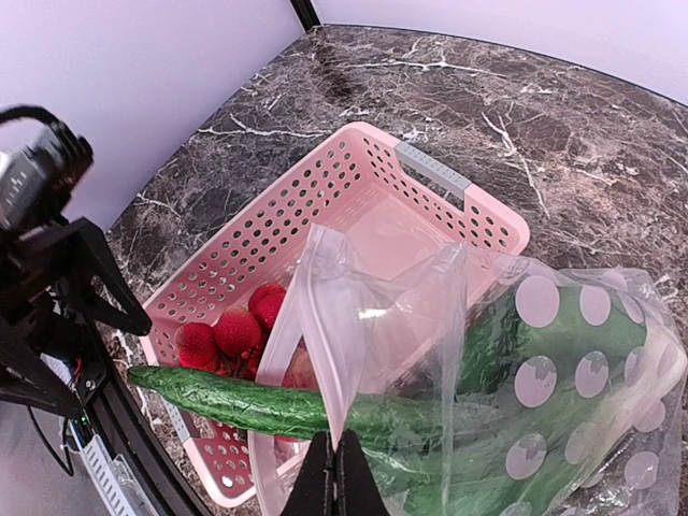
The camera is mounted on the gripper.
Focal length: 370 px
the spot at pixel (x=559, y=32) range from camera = 393 millimetres.
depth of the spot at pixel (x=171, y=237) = 489 millimetres.
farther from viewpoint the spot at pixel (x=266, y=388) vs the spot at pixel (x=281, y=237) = The spot at pixel (x=281, y=237).
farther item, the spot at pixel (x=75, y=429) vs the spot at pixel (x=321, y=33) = The spot at pixel (x=321, y=33).
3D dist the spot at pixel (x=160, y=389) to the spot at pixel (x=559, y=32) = 621 millimetres.
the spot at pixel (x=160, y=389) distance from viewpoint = 190 millimetres.
